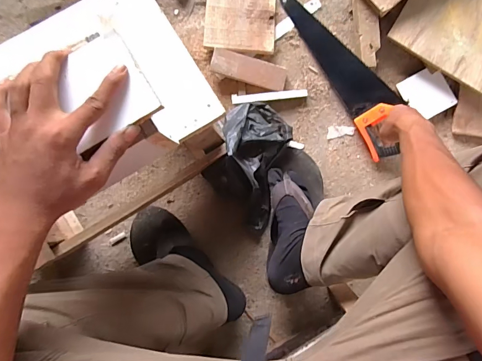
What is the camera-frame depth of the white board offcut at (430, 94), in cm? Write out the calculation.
Opposite edges: (415, 73), (438, 115)
Actual size across the view ≈ 10.1 cm
Apparent size = √((438 - 415)² + (115 - 73)²) = 48 px
Focal length ≈ 350 px
Distance = focal length × actual size / apparent size = 350 × 10.1 / 48 = 73.6 cm
